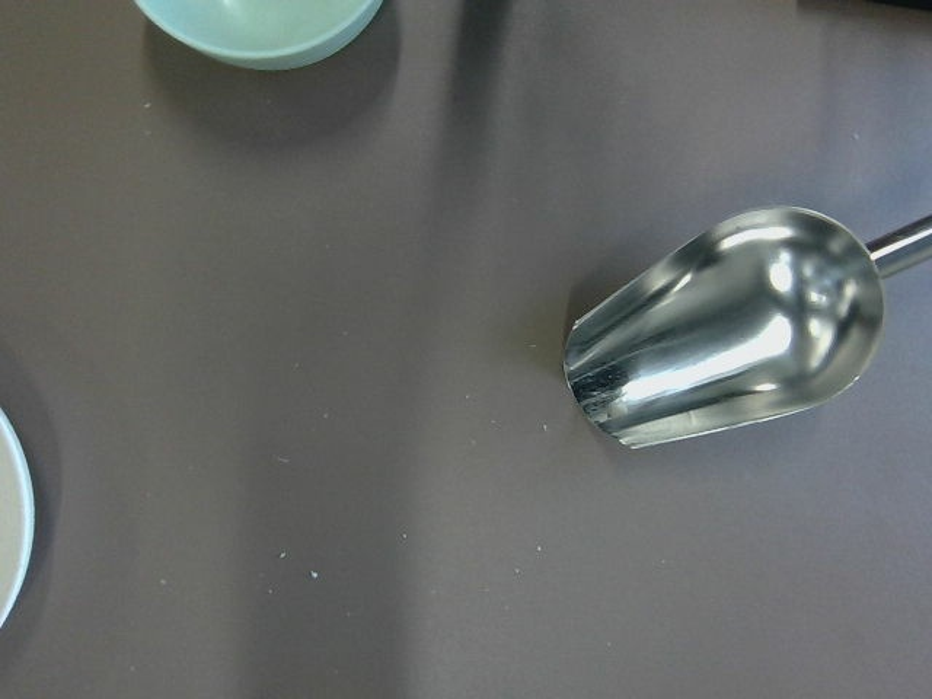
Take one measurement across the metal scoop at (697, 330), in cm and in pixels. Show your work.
True span ~ 15.5 cm
Endpoints: (564, 364), (881, 284)
Span in the image = sqrt((881 - 564)**2 + (364 - 284)**2) = 327 px
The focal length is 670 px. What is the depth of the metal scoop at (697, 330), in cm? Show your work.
Distance = focal length * true span / span in the image = 670 * 15.5 / 327 = 31.8 cm
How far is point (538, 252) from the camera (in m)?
0.36
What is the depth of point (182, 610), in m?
0.35
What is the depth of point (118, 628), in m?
0.35
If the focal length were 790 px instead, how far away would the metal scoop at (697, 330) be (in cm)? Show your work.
Distance = focal length * true span / span in the image = 790 * 15.5 / 327 = 37.4 cm
